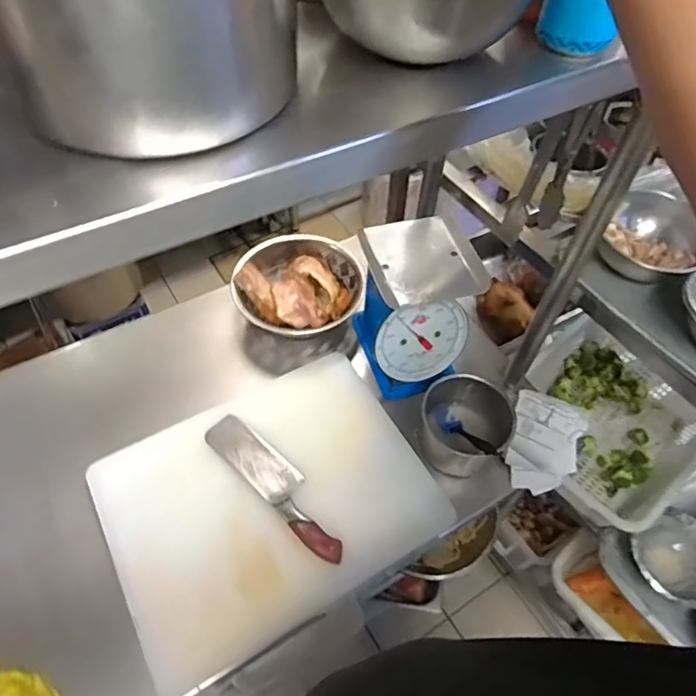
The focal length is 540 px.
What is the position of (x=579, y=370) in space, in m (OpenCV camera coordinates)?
(0.518, 0.051, 1.210)

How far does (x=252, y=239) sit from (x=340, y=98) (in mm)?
1929

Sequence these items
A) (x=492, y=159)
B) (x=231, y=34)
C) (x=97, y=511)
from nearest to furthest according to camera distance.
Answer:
(x=231, y=34) < (x=97, y=511) < (x=492, y=159)

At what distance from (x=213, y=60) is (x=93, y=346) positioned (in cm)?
86.0

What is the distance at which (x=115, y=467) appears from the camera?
2.589ft

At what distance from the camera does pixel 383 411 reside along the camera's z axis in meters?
0.87

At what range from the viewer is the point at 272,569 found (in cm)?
71.9

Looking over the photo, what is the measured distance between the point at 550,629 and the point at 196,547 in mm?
1074

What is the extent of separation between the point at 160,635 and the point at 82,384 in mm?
539

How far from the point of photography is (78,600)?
26.50 inches

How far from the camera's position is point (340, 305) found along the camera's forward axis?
952mm

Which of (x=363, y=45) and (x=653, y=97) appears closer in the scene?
(x=653, y=97)

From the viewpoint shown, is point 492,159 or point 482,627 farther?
point 482,627

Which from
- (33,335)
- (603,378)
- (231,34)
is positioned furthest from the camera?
(33,335)

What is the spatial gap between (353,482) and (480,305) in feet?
2.25

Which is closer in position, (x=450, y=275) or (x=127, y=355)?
(x=450, y=275)

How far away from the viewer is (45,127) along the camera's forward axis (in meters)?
0.31

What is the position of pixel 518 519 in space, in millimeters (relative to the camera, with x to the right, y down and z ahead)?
(451, 453, 1424)

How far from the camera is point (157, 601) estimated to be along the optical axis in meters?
0.70

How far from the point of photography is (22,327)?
2072 millimetres

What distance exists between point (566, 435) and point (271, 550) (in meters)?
0.46

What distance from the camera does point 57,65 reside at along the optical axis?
282mm

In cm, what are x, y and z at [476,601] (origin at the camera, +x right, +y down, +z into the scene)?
(35.3, 69.5, 147.9)
